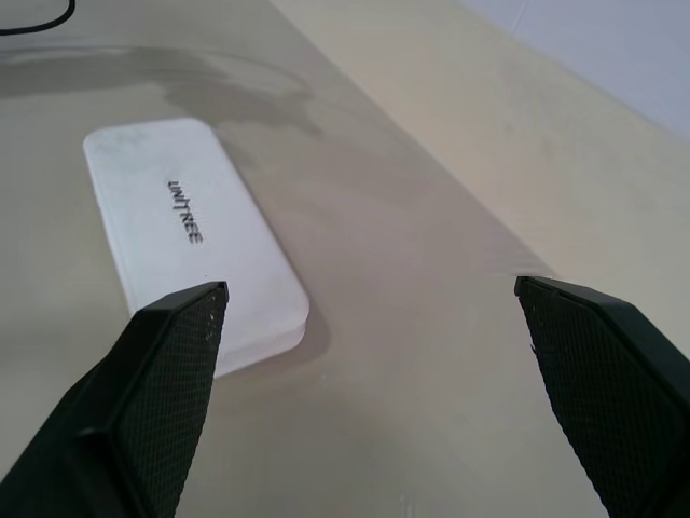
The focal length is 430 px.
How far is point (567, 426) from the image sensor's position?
80 mm

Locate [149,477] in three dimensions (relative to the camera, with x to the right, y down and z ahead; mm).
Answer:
(-28, 32, 62)

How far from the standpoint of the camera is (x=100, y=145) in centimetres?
30.0

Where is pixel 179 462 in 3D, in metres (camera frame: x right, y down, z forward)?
(-0.027, 0.035, 0.072)

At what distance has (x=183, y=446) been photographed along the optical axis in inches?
2.88

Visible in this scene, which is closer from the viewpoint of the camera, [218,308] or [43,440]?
[43,440]

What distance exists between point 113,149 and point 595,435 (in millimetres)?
322

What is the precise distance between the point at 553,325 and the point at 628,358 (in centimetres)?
2.1

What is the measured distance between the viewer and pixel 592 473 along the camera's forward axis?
7.2 cm

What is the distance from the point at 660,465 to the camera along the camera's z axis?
2.31 inches

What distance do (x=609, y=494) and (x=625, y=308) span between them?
0.100 ft

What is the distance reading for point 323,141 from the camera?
0.397m

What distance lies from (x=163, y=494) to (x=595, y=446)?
7.2 centimetres

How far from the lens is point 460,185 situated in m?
0.403

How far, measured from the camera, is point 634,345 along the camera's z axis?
64 mm

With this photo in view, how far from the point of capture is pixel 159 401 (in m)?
0.065

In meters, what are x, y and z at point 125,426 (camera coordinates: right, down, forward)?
(-0.029, 0.023, 0.057)

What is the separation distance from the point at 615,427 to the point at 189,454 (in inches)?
2.84

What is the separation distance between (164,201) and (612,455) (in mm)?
272
